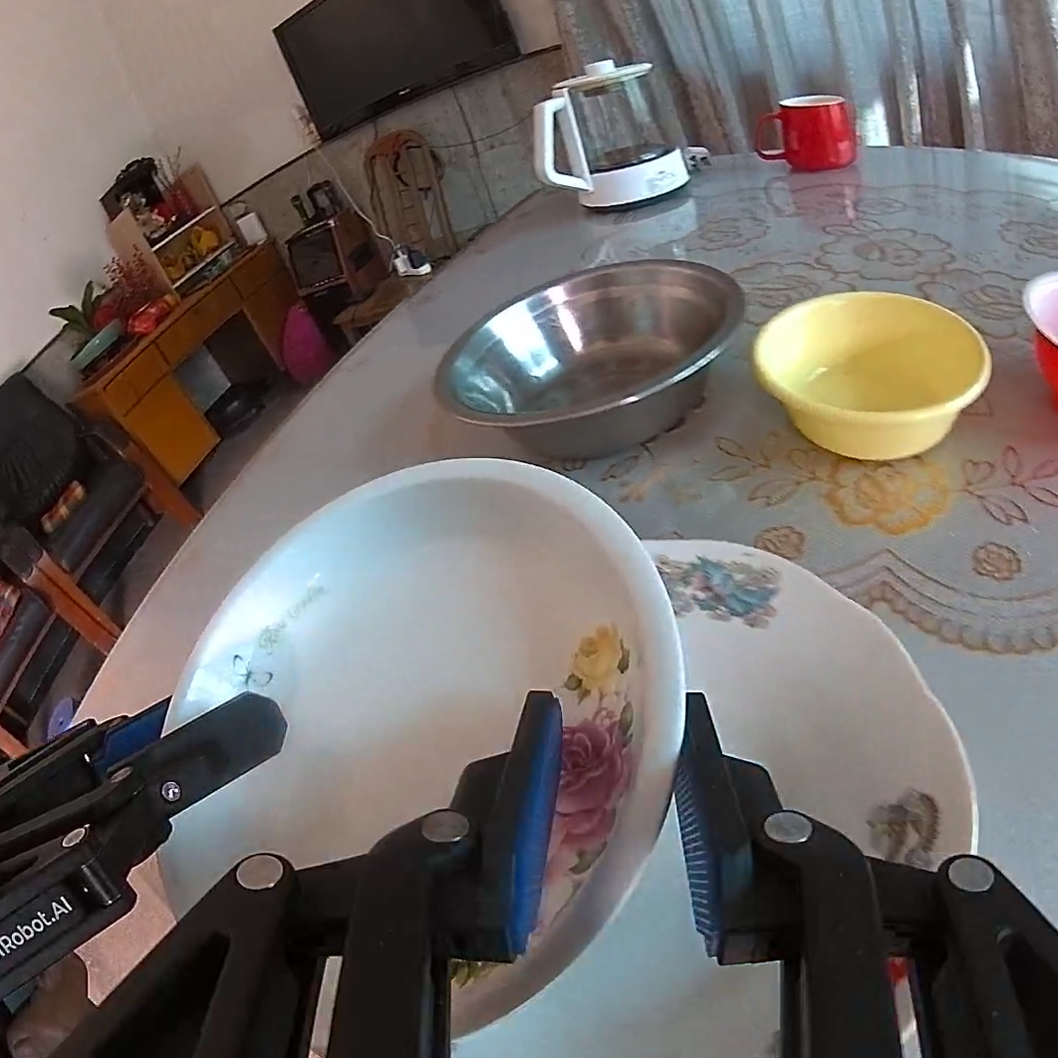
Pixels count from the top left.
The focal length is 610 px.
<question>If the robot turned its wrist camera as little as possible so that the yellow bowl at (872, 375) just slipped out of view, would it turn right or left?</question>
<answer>left</answer>
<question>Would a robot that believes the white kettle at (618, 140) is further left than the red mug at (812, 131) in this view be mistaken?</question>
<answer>no</answer>
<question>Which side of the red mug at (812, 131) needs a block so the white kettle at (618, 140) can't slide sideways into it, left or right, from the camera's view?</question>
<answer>left</answer>
